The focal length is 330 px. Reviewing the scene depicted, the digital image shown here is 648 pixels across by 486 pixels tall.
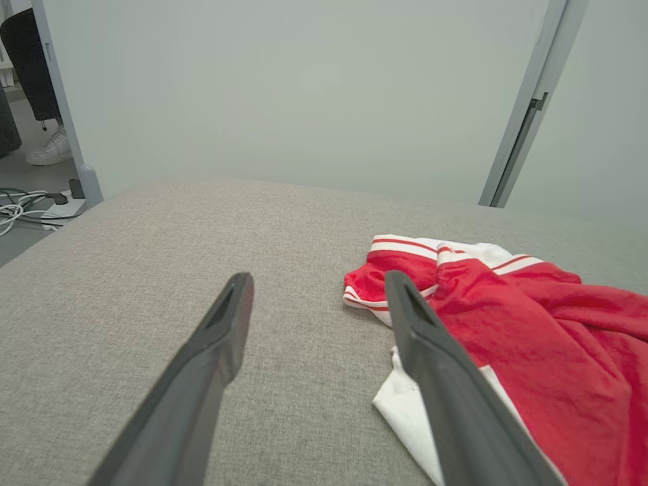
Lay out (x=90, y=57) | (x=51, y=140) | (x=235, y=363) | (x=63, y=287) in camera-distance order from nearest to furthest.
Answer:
(x=235, y=363), (x=63, y=287), (x=90, y=57), (x=51, y=140)

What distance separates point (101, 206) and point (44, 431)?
0.302 m

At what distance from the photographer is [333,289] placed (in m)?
0.273

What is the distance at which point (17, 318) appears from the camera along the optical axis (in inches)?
9.40

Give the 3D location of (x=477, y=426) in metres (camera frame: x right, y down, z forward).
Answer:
(0.026, 0.031, 0.057)

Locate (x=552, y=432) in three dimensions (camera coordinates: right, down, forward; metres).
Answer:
(0.116, 0.096, 0.167)

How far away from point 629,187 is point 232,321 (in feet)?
3.143

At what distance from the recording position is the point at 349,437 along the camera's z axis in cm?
18.1

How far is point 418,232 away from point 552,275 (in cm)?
13.9

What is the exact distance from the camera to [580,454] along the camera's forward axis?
0.158 metres

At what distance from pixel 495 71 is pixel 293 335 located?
657 mm

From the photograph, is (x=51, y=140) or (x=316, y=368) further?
(x=51, y=140)

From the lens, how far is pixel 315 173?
771mm

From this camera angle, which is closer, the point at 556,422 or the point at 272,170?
the point at 556,422

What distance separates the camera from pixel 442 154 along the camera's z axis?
71.9cm

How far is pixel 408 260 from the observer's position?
267 millimetres

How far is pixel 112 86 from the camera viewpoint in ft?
2.335

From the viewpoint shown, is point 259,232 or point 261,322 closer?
point 261,322

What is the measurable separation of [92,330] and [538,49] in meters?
0.795

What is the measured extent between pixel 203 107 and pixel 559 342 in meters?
0.746

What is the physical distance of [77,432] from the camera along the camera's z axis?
176mm

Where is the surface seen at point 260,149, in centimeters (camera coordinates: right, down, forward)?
(-14.1, -20.9, 75.4)

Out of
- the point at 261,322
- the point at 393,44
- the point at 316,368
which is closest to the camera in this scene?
the point at 316,368
